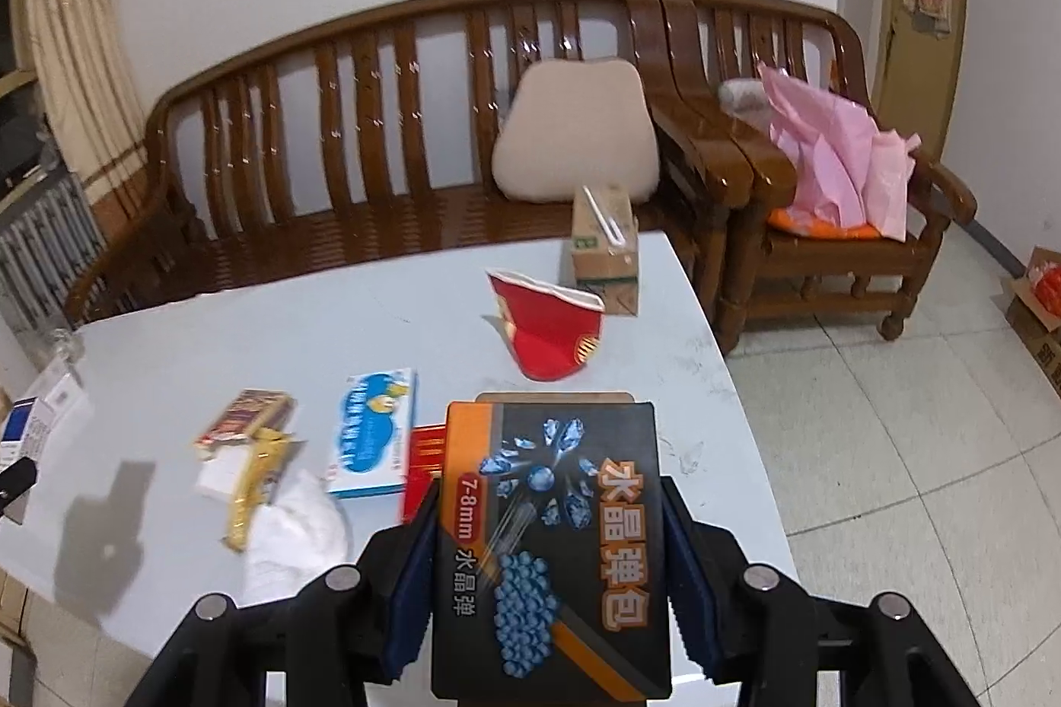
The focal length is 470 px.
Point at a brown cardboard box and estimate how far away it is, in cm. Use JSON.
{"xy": [605, 245], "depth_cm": 37.8}
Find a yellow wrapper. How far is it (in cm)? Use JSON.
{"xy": [255, 488], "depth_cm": 28.8}
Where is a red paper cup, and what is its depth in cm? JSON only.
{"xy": [552, 332], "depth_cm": 36.0}
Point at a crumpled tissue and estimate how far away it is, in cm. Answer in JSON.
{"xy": [293, 546], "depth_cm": 25.4}
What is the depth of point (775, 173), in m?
0.71
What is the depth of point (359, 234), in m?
1.09
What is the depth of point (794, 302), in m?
1.02
